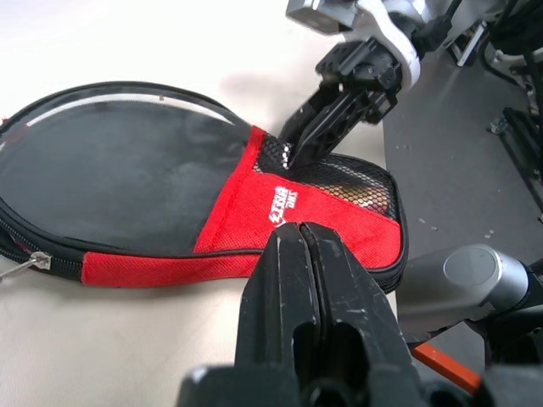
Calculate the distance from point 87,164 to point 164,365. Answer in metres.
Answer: Close to 0.134 metres.
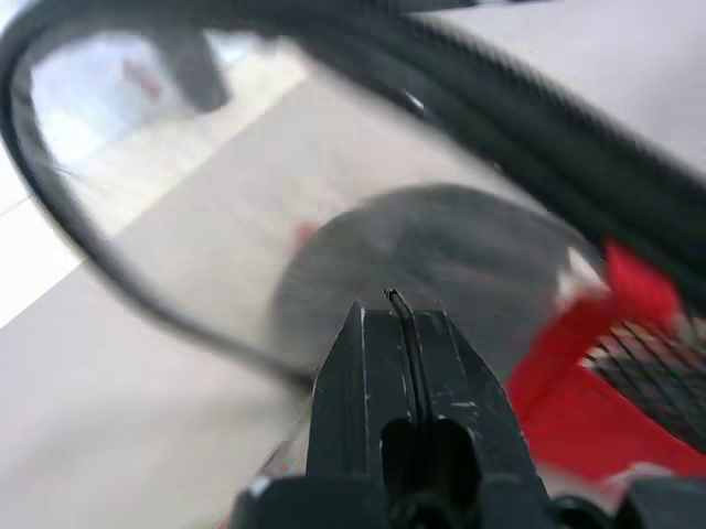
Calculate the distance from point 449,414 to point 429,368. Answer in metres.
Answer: Close to 0.009 metres.
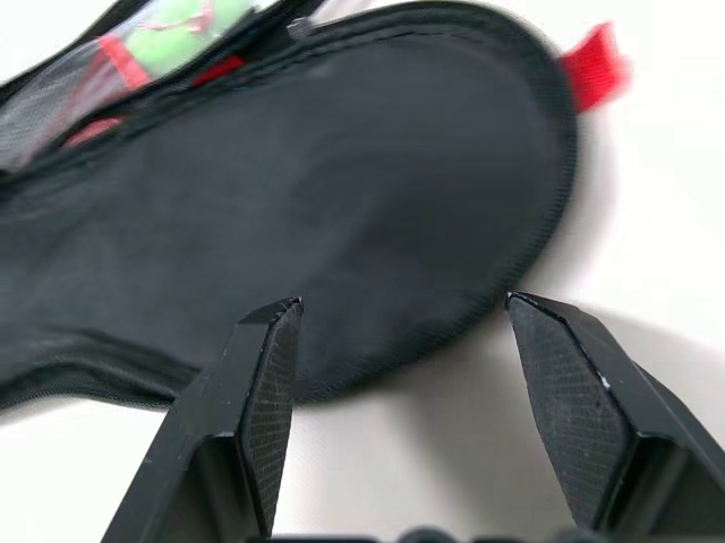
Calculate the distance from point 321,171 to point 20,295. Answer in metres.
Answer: Close to 0.130 metres.
